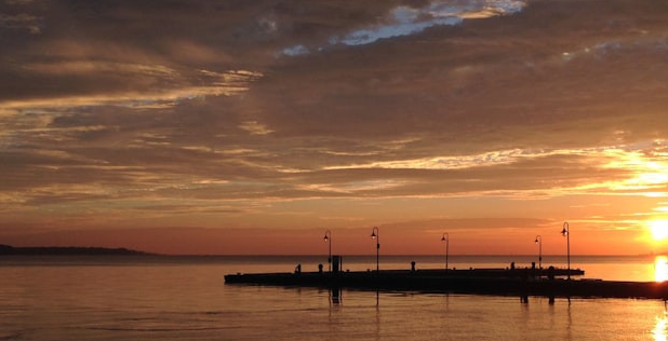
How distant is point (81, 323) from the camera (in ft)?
160

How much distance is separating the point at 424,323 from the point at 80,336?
65.0 ft

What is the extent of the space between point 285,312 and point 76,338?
20.5 meters

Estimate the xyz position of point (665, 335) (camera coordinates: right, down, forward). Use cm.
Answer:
(1716, 855, 4472)

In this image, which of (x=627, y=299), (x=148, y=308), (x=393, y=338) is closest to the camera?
(x=393, y=338)

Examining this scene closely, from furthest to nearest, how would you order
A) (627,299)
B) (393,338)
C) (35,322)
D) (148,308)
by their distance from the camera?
(627,299) → (148,308) → (35,322) → (393,338)

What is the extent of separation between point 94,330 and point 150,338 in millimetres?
5472

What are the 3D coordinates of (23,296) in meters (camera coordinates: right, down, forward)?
(-29.36, 11.90, 78.73)

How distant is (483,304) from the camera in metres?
67.4

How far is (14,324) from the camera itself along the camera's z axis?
48.4 meters

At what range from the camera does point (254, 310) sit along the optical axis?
2374 inches

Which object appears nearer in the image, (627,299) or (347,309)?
(347,309)

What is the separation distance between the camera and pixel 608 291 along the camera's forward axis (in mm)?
77404

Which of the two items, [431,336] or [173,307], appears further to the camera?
[173,307]

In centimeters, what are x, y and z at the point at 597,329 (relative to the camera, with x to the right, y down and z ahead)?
(1439, 873, 4704)

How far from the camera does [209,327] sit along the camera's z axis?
46.5 meters

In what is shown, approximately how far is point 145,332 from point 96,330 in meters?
3.05

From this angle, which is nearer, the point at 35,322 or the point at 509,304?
the point at 35,322

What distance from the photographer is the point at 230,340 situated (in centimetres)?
3978

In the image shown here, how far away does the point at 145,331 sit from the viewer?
43846 mm

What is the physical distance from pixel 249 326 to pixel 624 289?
43356 millimetres

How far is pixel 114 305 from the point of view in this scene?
2552 inches

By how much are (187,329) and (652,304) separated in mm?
40465
